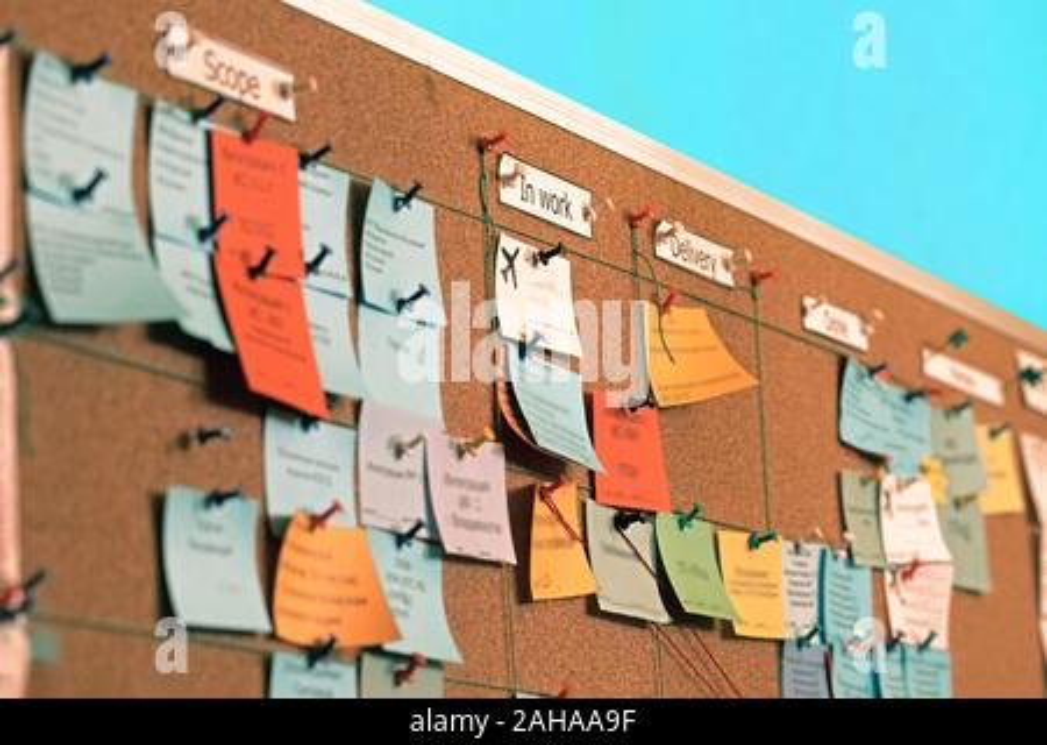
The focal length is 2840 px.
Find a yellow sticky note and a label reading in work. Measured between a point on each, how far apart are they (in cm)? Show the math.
Yellow sticky note: pixel (689, 357), depth ≈ 179.9 cm
Label reading in work: pixel (545, 196), depth ≈ 172.2 cm
Gap across the image ≈ 13.4 cm
Depth gap = 179.9 - 172.2 = 7.7 cm
Distance = √(gap across the image² + depth gap²) = √(13.4² + 7.7²) = 15.5 cm
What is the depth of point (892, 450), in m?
1.991
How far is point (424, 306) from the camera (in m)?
1.603
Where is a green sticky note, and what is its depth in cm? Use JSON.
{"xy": [694, 566], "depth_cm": 175.8}
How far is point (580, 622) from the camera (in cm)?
166.7
